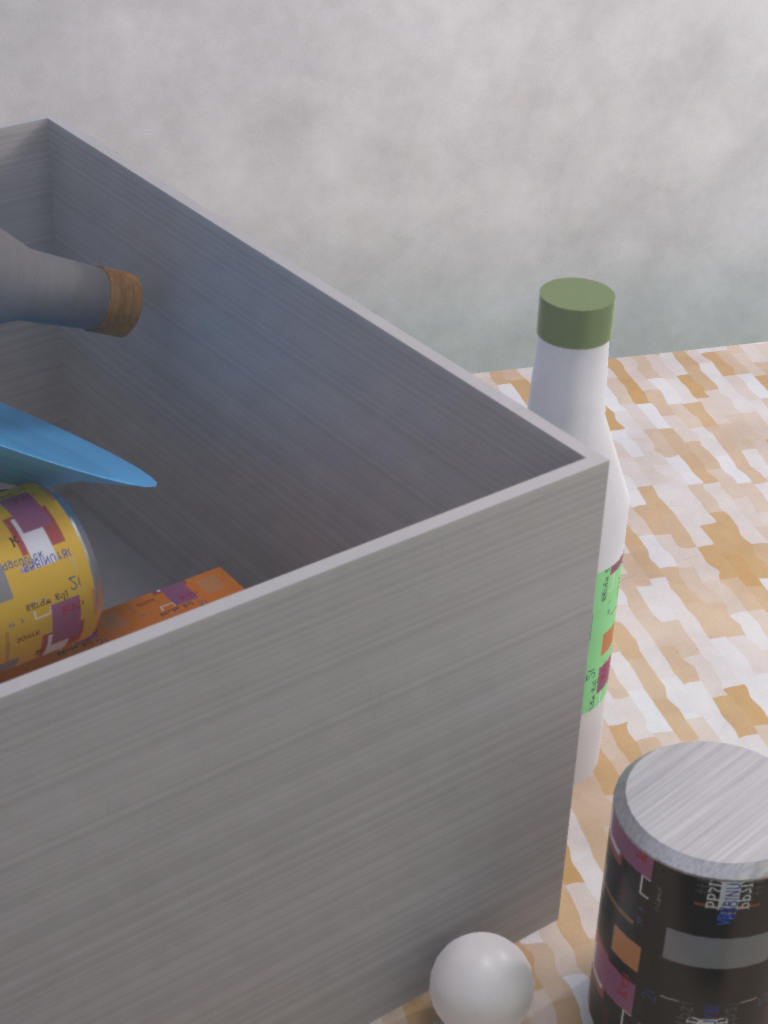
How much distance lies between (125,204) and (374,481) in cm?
20.3

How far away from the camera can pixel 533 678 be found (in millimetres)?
696

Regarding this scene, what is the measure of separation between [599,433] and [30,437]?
261mm

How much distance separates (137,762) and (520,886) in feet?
0.731

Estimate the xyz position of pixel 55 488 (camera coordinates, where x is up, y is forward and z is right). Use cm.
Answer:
(1.3, 102.9, -17.8)

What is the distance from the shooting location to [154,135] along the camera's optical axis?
3.720ft

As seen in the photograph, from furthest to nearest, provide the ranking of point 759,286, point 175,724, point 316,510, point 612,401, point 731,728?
point 759,286
point 612,401
point 731,728
point 316,510
point 175,724

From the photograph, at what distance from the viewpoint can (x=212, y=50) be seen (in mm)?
1116

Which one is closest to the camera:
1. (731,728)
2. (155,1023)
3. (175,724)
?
(175,724)

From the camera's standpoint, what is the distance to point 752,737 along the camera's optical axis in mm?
887

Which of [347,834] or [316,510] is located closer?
[347,834]

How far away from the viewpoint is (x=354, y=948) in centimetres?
70.3

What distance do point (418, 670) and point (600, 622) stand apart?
0.177m

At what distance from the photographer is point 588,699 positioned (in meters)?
0.830

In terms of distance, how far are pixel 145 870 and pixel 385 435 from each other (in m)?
0.226

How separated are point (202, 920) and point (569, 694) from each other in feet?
0.542

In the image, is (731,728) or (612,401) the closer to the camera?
(731,728)

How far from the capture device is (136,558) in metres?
0.991

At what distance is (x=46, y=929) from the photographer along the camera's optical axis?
0.596 metres

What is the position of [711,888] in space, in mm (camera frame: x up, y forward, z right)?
(-130, 655, 113)

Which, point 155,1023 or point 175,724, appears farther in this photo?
point 155,1023

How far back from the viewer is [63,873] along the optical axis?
59.0 cm

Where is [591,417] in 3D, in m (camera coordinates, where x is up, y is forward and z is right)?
(0.038, 0.767, 0.084)
